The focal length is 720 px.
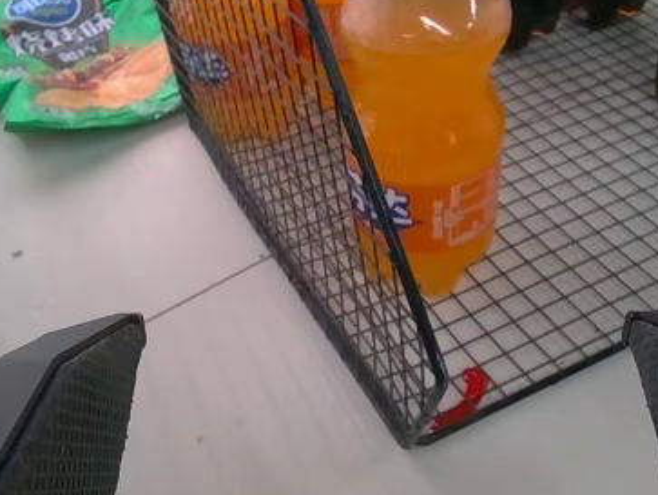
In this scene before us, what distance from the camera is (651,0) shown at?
1.536 ft

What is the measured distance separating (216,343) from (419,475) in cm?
10.3

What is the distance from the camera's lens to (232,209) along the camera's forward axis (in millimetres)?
362

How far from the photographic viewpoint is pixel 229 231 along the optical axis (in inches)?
13.81

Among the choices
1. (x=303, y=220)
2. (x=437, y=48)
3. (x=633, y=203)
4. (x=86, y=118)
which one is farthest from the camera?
(x=86, y=118)

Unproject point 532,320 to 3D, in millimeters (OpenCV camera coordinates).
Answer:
(81, 30, 287)

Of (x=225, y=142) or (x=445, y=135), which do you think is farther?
(x=225, y=142)

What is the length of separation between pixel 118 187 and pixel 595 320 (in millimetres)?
249

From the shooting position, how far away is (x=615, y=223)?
32.3 cm

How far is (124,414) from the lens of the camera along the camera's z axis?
3.65 inches

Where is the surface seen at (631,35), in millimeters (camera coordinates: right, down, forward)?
(186, -130, 443)

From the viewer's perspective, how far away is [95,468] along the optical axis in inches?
3.22

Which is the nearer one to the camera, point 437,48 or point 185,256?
point 437,48

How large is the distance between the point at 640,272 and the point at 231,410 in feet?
0.585

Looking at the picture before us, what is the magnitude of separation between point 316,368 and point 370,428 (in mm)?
36

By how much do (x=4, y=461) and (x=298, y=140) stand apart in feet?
0.623

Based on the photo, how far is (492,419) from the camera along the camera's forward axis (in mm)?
254

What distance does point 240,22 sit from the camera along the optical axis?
255mm

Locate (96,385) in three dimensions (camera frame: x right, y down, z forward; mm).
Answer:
(-28, 17, 84)

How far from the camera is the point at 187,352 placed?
295 mm

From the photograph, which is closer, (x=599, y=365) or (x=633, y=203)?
(x=599, y=365)

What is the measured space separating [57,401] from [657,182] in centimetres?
32.8

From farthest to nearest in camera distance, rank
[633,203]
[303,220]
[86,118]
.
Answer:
[86,118], [633,203], [303,220]
